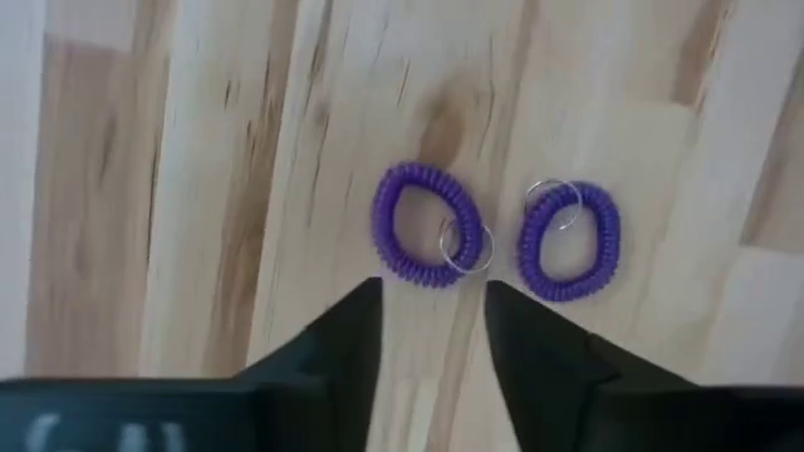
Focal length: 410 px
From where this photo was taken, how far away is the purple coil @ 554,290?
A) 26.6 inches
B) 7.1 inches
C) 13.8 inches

B

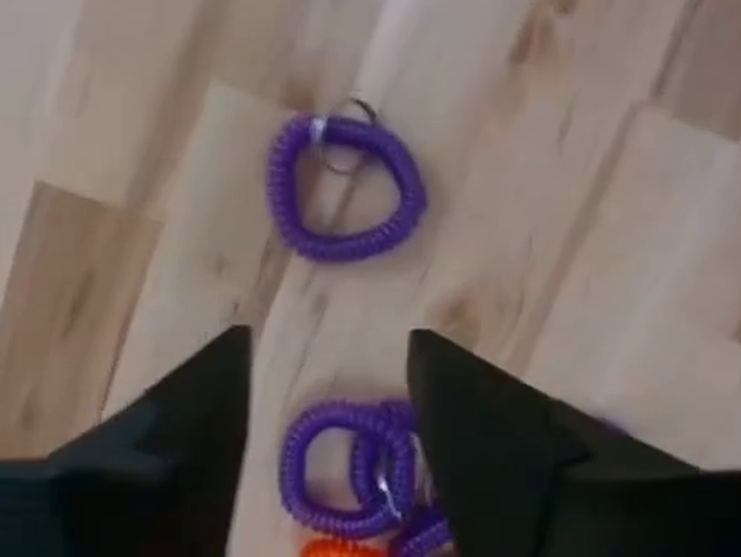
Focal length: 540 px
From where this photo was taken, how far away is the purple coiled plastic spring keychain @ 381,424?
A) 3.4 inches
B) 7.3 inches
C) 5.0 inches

B

